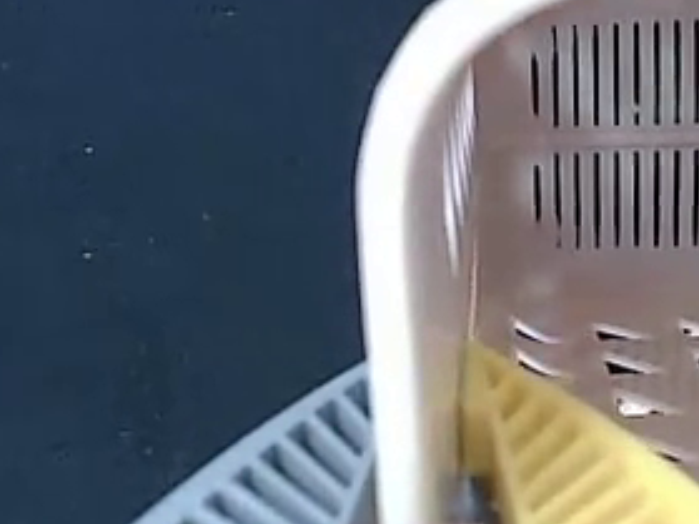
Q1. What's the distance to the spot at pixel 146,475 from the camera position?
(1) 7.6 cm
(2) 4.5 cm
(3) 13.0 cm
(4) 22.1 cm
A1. 4

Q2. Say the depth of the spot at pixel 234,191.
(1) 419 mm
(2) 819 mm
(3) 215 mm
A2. 3

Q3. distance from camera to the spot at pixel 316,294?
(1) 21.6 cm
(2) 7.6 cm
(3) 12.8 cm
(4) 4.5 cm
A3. 1

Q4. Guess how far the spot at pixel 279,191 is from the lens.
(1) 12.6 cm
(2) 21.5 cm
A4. 2

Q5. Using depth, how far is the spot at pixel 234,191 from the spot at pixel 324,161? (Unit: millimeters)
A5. 17 mm.

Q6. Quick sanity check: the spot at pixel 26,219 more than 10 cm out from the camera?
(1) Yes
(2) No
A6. 1

